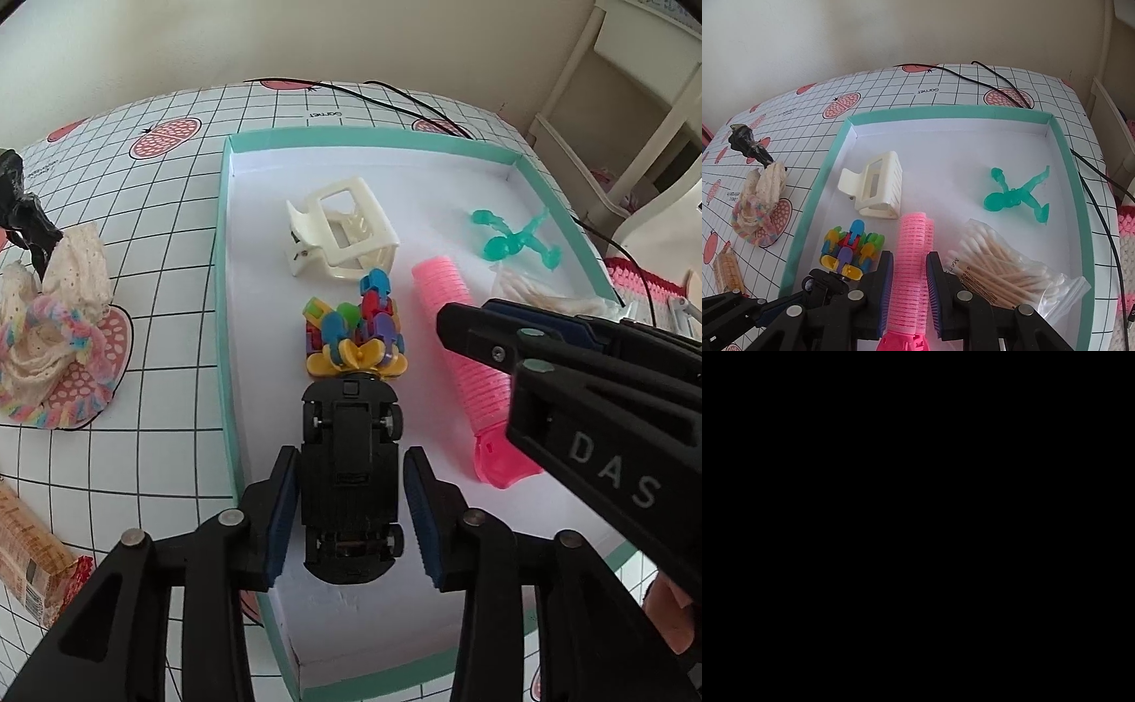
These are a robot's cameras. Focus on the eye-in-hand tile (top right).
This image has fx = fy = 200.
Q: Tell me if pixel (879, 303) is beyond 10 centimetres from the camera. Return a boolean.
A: False
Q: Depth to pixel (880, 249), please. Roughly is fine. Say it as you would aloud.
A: Fifteen centimetres.
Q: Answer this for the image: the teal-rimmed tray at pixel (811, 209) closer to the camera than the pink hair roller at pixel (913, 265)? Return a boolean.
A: False
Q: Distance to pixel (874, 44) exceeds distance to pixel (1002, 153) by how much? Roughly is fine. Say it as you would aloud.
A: Twenty centimetres.
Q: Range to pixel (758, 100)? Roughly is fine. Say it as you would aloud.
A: Fifty-nine centimetres.
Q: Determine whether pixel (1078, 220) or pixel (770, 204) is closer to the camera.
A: Pixel (1078, 220).
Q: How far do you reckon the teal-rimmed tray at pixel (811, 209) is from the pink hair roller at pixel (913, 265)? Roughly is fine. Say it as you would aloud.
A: Eleven centimetres.
